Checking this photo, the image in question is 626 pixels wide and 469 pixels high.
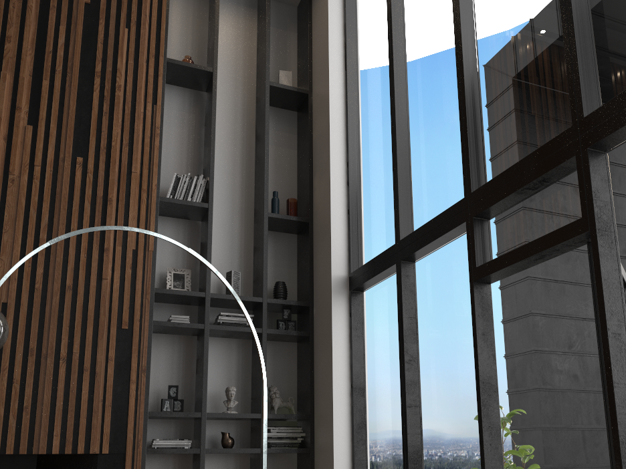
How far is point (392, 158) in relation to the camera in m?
4.61

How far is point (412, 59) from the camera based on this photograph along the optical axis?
15.7 feet

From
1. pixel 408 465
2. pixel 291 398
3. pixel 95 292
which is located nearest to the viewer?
pixel 408 465

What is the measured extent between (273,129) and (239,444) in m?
3.16

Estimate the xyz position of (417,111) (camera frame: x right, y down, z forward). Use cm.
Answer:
(78, -90, 458)

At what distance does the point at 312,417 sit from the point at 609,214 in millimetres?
3126

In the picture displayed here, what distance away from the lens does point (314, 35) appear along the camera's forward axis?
6278 millimetres

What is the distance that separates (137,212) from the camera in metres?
4.88

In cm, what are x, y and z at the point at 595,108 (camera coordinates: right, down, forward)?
(133, -58, 288)

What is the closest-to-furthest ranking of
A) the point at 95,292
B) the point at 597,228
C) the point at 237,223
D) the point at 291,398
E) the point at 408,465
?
1. the point at 597,228
2. the point at 408,465
3. the point at 95,292
4. the point at 291,398
5. the point at 237,223

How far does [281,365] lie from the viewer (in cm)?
538

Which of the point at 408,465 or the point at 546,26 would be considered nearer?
the point at 546,26

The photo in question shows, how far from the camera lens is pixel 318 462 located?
4.74 metres

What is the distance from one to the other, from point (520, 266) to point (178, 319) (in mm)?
2882

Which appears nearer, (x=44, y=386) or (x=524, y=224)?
(x=524, y=224)

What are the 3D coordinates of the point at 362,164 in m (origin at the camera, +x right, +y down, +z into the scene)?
(0.44, -0.62, 5.41)

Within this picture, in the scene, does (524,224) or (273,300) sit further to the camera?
(273,300)

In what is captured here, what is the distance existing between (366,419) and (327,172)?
2.23 meters

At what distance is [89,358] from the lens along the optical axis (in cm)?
433

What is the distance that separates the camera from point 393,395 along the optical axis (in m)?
4.27

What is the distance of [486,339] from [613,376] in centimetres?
95

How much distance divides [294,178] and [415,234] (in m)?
2.25

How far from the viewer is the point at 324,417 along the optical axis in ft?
15.6
